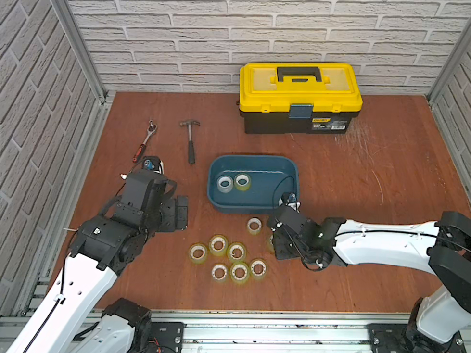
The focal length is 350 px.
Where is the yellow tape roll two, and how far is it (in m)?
(197, 253), 0.874 m
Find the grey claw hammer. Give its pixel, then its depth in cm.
(190, 124), 114.0 cm
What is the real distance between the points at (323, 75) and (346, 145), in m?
0.235
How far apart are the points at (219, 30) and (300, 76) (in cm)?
28.8
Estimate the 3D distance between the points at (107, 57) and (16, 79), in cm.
37.3
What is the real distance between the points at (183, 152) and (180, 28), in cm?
38.2
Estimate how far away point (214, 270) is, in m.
0.845
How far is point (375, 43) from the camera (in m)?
1.113
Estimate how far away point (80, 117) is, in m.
1.140
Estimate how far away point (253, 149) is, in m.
1.088
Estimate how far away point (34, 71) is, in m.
0.889
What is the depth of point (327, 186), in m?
1.005
